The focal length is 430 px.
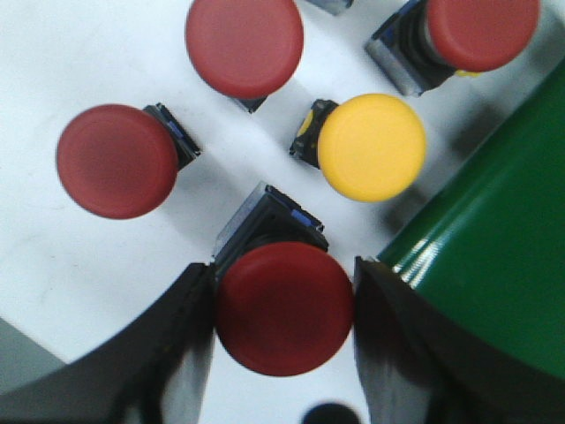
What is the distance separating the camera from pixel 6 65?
0.20m

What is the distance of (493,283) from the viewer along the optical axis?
16.9cm

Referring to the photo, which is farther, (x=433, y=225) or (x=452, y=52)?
(x=433, y=225)

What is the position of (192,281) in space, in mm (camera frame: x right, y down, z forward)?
(-23, 22, 109)

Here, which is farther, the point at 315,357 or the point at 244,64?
the point at 244,64

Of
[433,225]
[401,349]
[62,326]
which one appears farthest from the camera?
[62,326]

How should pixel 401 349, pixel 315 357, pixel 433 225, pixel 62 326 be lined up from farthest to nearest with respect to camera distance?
1. pixel 62 326
2. pixel 433 225
3. pixel 315 357
4. pixel 401 349

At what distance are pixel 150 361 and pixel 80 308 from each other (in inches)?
6.99

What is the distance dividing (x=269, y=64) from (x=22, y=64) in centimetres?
13.2

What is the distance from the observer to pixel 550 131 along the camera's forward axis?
0.532 feet

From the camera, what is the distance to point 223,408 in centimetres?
24.0

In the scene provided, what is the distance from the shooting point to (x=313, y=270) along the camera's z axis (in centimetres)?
11.9

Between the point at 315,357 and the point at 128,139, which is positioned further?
the point at 128,139

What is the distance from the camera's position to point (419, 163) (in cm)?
15.3

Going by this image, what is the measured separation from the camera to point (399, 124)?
149 millimetres

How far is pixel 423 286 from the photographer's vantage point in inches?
6.53

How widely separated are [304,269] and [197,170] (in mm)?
117

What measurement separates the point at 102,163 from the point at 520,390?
0.13 meters

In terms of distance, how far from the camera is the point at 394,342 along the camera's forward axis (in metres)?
0.09

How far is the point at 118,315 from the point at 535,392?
0.680 ft

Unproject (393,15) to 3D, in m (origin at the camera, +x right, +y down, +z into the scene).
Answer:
(0.051, -0.082, 0.203)

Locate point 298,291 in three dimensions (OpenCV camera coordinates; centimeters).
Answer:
(0.4, 2.7, 11.8)

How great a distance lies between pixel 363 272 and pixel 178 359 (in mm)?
56
